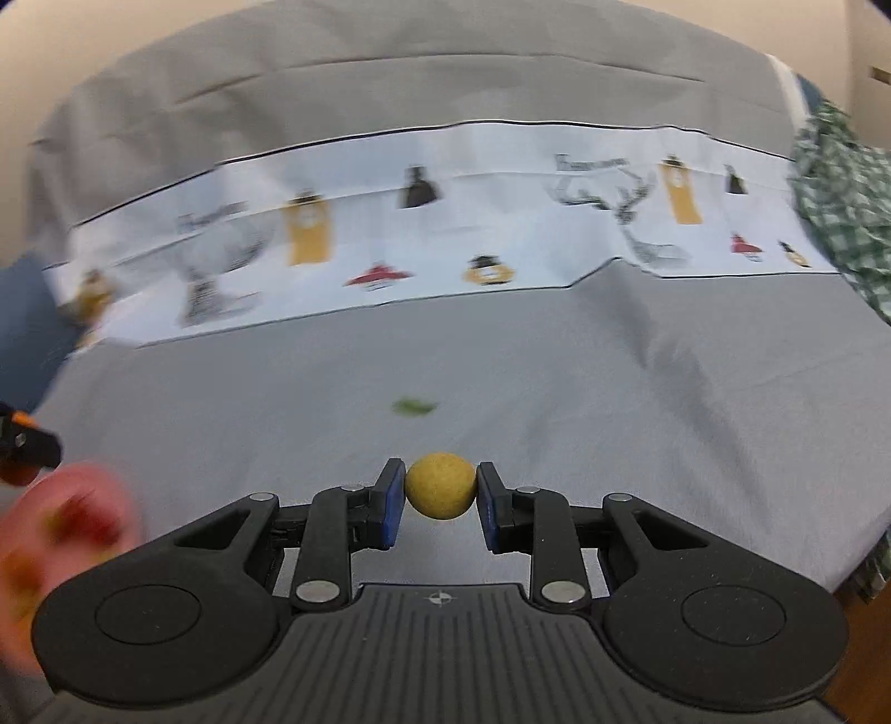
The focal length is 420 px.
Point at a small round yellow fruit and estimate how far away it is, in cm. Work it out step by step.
Position in the image: (441, 486)
Endpoints: (440, 452), (440, 520)
Span in the image = 520 - 452 = 68 px
Physical span ≈ 2.3 cm
Distance from the camera = focal length · physical span / span in the image = 420 · 2.3 / 68 = 14.2 cm
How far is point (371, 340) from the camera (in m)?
0.42
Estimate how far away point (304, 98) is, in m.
0.49
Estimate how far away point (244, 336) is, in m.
0.45
